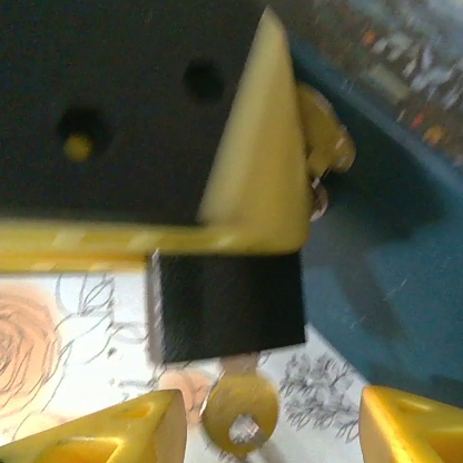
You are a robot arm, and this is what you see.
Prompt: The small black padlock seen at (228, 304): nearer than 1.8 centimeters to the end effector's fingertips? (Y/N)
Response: N.

